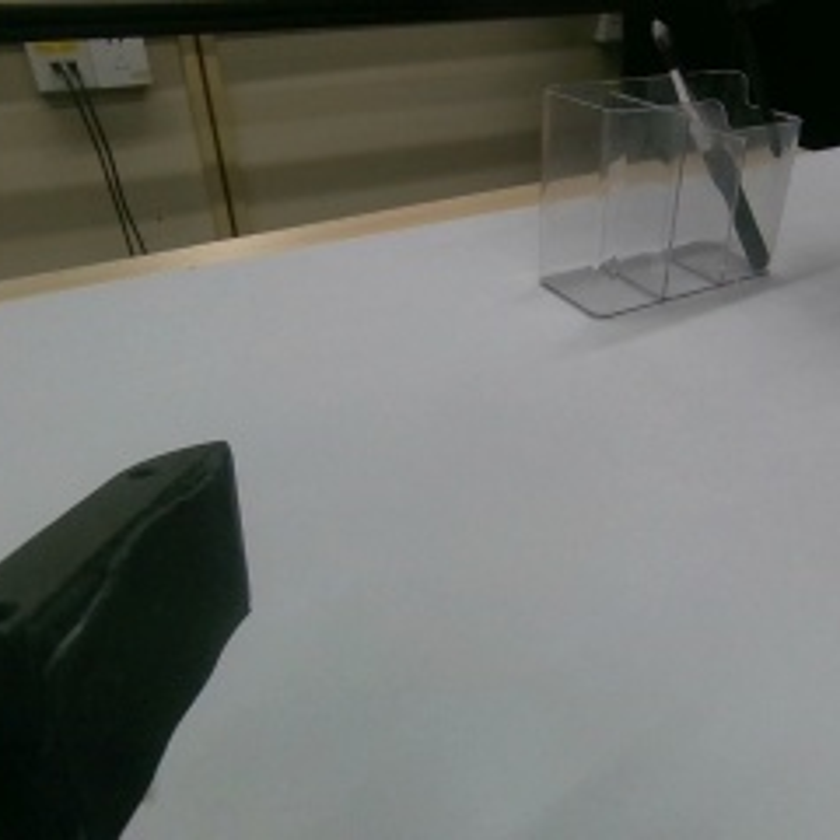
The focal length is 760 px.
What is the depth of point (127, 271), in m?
0.477
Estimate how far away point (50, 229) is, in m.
1.293
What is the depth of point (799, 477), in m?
0.277
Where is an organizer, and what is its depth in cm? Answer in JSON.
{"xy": [666, 166], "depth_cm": 35.3}
